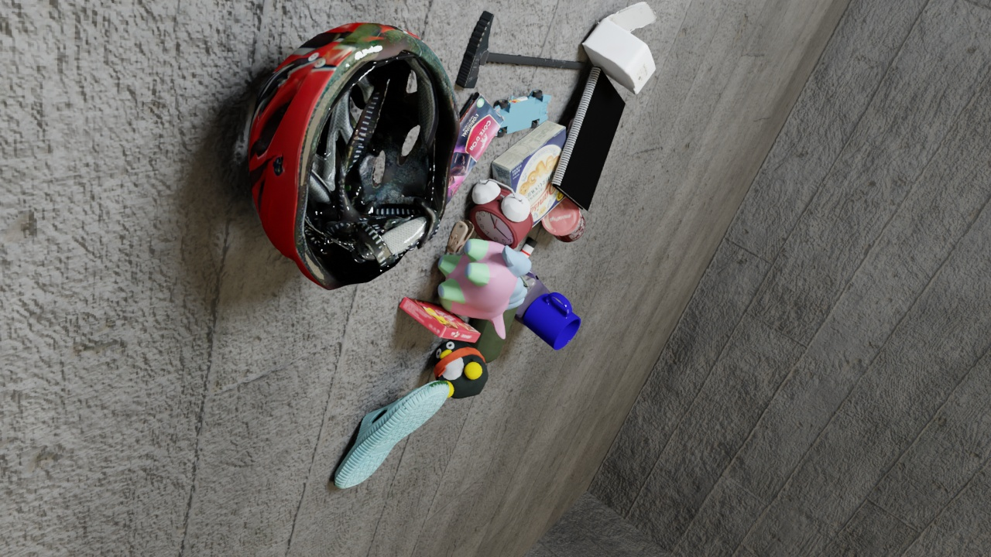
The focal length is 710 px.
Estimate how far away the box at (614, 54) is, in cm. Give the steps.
Edge pixels: (636, 3), (636, 94)
Real size ≈ 14.4 cm
Apparent size = 94 - 3 = 91 px
Distance from the camera = focal length * real size / apparent size = 710 * 14.4 / 91 = 112.4 cm
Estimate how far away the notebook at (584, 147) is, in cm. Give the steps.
Edge pixels: (609, 79), (567, 198)
Real size ≈ 21.5 cm
Apparent size = sqrt((609 - 567)^2 + (198 - 79)^2) = 126 px
Distance from the camera = focal length * real size / apparent size = 710 * 21.5 / 126 = 121.2 cm
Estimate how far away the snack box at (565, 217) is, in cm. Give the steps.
Edge pixels: (550, 234), (579, 208)
Real size ≈ 7.3 cm
Apparent size = sqrt((579 - 550)^2 + (234 - 208)^2) = 39 px
Distance from the camera = focal length * real size / apparent size = 710 * 7.3 / 39 = 132.9 cm
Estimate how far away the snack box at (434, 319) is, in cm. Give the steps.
Edge pixels: (400, 301), (476, 341)
Real size ≈ 13.7 cm
Apparent size = sqrt((476 - 400)^2 + (341 - 301)^2) = 86 px
Distance from the camera = focal length * real size / apparent size = 710 * 13.7 / 86 = 113.1 cm
